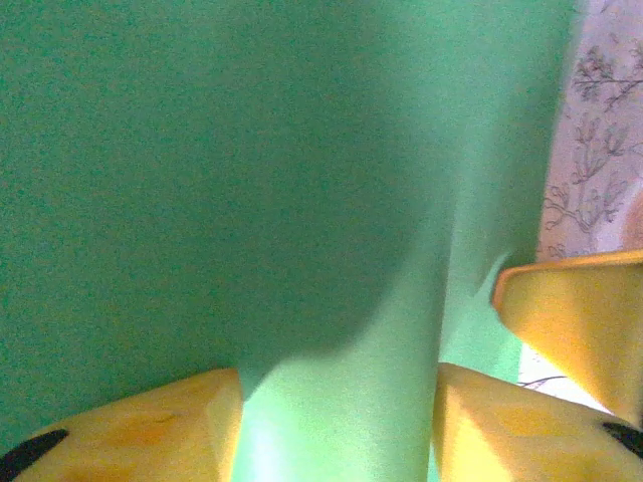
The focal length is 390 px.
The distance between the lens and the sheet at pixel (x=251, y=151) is 85 mm.
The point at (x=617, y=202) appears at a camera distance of 162 mm.
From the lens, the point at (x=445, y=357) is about 130 mm away.
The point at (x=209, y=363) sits 90 mm from the camera.
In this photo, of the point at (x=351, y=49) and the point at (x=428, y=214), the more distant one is the point at (x=428, y=214).
